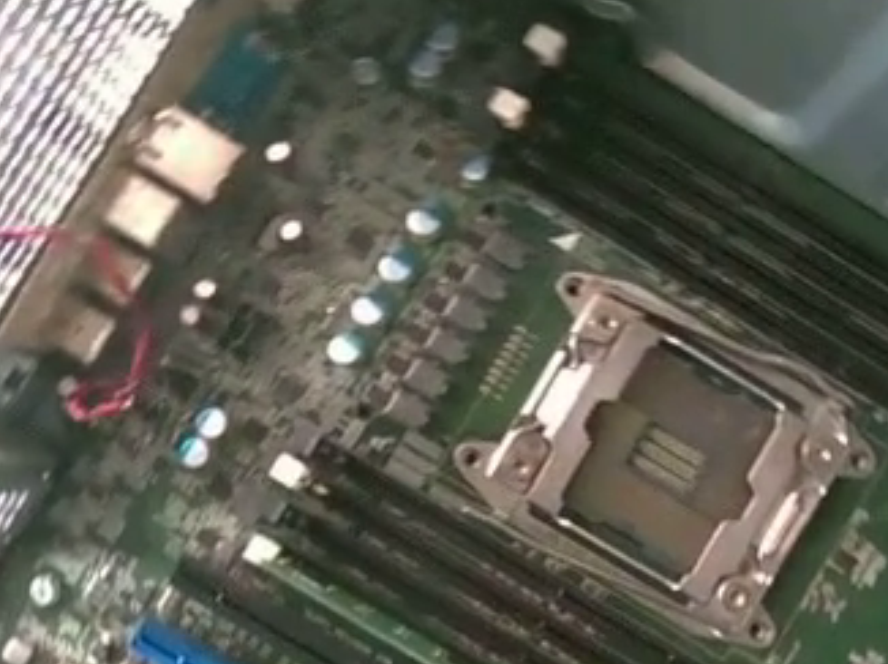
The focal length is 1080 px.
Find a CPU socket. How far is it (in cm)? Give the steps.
Location: (671, 453)
Edge pixels: (541, 378), (803, 530)
Size in the image = √((803 - 541)² + (530 - 378)²) = 303 px
True size ≈ 8.5 cm
Distance from the camera = focal length · true size / size in the image = 1080 · 8.5 / 303 = 30.3 cm
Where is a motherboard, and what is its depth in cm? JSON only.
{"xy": [567, 463], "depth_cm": 29.8}
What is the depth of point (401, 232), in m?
0.307
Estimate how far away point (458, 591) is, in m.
0.305
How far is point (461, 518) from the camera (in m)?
0.301
